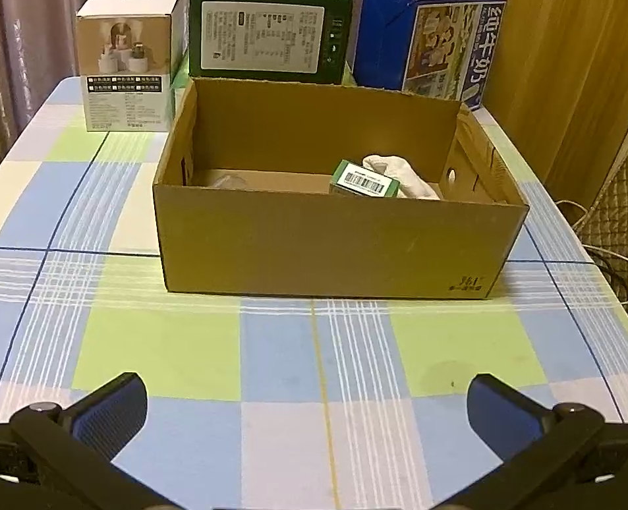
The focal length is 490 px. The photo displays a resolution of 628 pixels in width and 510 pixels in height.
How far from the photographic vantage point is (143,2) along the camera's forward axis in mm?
582

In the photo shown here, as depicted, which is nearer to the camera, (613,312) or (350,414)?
(350,414)

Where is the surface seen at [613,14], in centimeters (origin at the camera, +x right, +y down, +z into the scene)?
(62.9, -50.5, 79.9)

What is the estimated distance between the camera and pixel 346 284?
1.566ft

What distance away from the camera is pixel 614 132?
1.019 meters

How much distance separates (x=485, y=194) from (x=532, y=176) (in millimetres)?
270

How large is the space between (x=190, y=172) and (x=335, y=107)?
0.188 metres

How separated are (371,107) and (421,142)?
0.275 ft

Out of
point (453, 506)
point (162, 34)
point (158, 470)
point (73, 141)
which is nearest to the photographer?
point (453, 506)

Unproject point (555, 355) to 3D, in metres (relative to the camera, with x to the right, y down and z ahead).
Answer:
(0.253, 0.105, 0.465)

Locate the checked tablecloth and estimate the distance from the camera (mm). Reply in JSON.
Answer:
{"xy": [203, 348], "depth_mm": 428}

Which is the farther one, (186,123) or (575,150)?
(575,150)

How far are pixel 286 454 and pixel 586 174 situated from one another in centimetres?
108.9

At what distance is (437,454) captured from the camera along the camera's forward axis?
373 mm

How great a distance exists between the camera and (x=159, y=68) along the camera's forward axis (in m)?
0.614

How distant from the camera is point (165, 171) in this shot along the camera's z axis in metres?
0.403

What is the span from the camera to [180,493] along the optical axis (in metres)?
0.325

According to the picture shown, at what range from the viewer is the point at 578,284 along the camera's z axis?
0.553 meters
